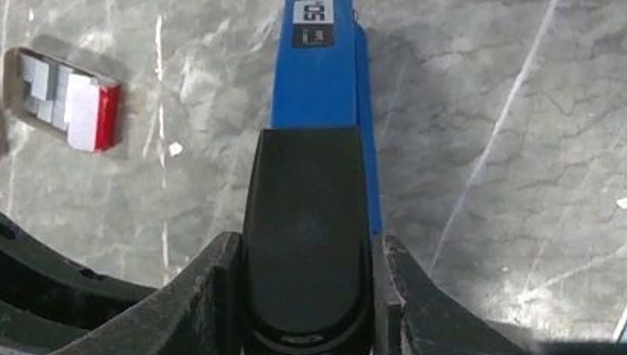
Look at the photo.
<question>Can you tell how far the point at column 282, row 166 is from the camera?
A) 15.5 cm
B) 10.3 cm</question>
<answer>A)</answer>
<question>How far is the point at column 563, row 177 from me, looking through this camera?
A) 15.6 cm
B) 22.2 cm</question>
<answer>B)</answer>
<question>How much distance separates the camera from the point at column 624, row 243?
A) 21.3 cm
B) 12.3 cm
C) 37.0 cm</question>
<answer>A)</answer>
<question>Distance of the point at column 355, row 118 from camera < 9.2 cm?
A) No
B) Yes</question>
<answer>A)</answer>
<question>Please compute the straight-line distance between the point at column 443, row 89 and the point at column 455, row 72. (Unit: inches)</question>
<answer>0.3 in</answer>
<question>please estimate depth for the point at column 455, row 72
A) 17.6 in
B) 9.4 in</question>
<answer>B)</answer>
